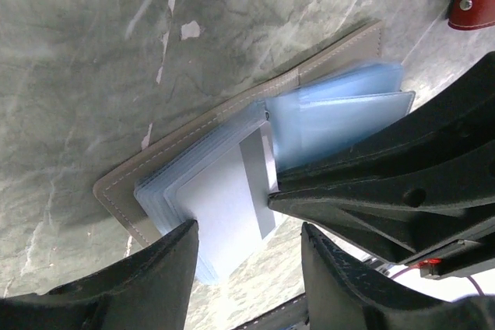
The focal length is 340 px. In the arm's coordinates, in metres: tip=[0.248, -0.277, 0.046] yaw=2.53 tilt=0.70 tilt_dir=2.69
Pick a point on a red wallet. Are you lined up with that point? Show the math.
Red wallet: at (482, 15)
Where the gripper would land if lowered straight down: (222, 202)
Gap right in the picture ≈ 0.187 m
Gap up in the picture ≈ 0.050 m
Picture right, in the arm's axes = (cos(yaw), sin(yaw)) = (cos(2.53), sin(2.53)) = (-0.819, 0.574)
Picture up, in the arm's axes = (-sin(yaw), cos(yaw)) = (-0.574, -0.819)
Move = gap right × picture right + gap up × picture up = 0.187 × (-0.819, 0.574) + 0.050 × (-0.574, -0.819) = (-0.182, 0.066) m
Goal = tip + move = (0.248, -0.277) + (-0.182, 0.066) = (0.066, -0.211) m
Distance to move = √((-0.182)² + 0.066²) = 0.194 m
Lined up (within 0.02 m)? 0.194 ≥ 0.02, so no
